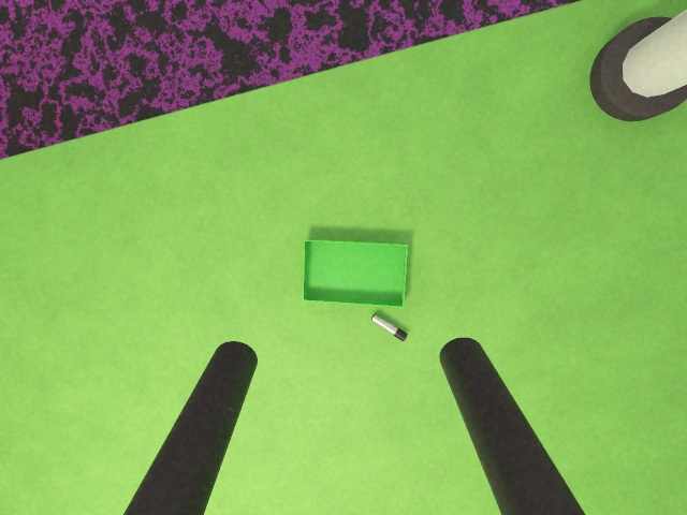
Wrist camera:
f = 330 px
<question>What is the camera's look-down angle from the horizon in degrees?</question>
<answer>81</answer>
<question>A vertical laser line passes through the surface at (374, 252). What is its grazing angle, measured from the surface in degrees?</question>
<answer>90</answer>
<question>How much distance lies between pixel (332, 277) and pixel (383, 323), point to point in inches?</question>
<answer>3.1</answer>
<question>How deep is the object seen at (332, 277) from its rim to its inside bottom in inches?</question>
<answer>0.7</answer>
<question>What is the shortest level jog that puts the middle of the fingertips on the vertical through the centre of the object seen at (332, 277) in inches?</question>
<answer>0.9</answer>
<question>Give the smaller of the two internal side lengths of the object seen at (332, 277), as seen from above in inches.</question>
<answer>2.6</answer>
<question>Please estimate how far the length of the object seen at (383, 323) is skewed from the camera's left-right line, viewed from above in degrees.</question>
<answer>33</answer>
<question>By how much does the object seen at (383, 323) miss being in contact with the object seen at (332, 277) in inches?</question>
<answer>0.5</answer>
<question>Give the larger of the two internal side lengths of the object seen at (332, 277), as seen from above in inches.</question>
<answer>4.4</answer>
